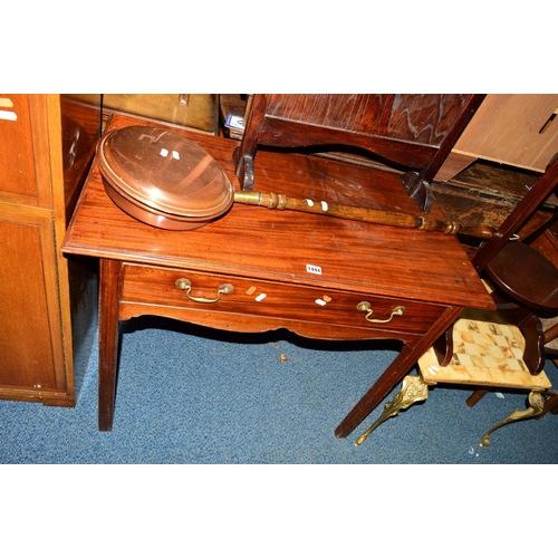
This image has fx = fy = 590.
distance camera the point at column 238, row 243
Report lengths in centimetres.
133.3 cm.
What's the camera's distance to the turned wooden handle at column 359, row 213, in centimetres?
147.9 cm.
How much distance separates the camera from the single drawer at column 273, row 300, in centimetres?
138.5 cm.
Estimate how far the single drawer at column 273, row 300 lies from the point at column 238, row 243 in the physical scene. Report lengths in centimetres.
16.0 cm.
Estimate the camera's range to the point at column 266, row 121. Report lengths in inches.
56.0 in.
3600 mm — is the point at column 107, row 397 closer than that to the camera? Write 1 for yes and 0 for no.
1
